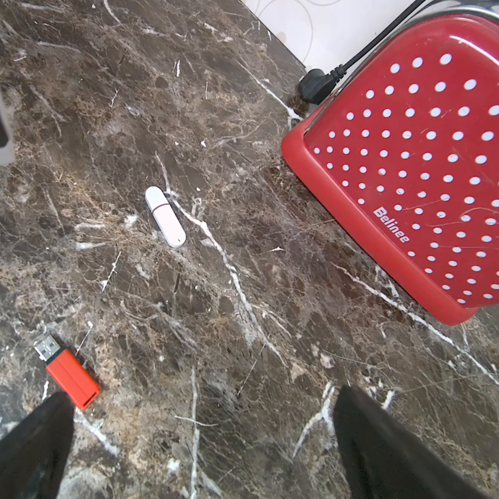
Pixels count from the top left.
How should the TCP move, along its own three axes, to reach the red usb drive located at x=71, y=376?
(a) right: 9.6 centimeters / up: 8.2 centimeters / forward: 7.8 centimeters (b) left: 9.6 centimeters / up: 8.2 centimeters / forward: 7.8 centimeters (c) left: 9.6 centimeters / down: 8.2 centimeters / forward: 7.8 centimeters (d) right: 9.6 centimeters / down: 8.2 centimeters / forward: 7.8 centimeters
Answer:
c
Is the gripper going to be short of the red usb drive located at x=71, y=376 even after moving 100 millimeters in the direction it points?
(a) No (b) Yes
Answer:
a
